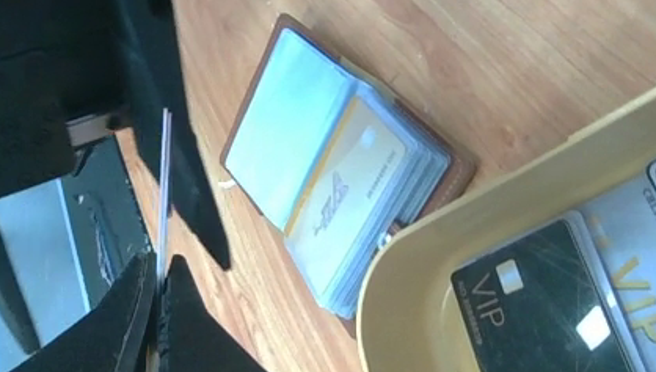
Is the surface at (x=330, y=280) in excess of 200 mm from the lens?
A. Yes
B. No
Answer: A
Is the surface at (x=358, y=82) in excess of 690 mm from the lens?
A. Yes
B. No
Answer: B
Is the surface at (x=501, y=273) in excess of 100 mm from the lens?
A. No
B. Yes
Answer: B
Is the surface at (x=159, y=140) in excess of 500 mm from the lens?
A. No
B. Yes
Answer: A
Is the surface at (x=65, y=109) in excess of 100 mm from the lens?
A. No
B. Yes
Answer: B
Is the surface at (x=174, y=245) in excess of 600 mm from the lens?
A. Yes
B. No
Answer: B
